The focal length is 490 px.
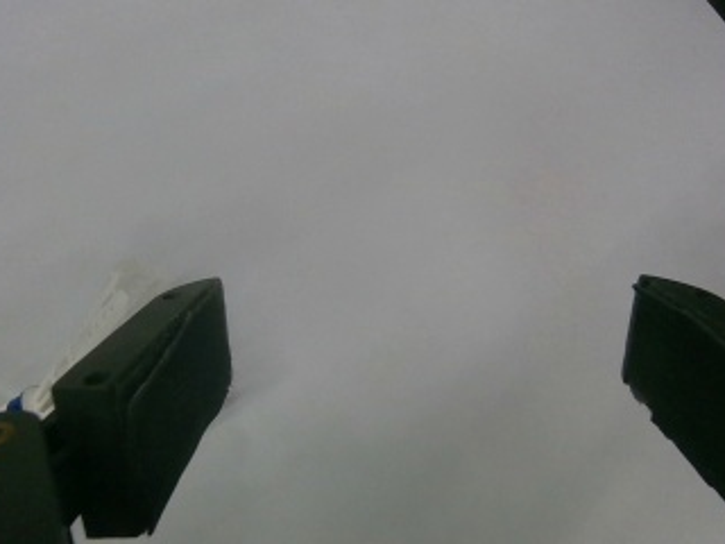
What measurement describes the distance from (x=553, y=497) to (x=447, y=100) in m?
0.218

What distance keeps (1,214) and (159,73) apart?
0.098 m

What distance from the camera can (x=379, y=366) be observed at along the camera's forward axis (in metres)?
0.230

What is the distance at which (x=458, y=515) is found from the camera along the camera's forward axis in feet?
0.715

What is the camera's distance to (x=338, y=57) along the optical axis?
0.277 meters

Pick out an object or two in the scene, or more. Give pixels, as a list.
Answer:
- shuttlecock (112, 307)

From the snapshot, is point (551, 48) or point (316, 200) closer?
point (316, 200)

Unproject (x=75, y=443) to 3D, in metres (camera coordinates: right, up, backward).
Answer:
(-0.037, -0.022, -0.065)

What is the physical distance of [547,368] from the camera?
248 mm

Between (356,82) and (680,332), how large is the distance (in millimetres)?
237

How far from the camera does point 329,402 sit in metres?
0.221

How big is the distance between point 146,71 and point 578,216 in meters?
0.246

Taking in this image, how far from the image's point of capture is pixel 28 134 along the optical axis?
0.744 feet

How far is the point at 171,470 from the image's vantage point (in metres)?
0.075

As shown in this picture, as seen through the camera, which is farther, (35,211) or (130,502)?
(35,211)

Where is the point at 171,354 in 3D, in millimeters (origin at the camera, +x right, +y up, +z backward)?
(-29, -13, -76)

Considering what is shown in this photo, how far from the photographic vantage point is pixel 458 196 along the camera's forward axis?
0.878 feet

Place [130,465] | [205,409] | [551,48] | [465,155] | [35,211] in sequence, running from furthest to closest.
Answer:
[551,48] > [465,155] > [35,211] > [205,409] > [130,465]
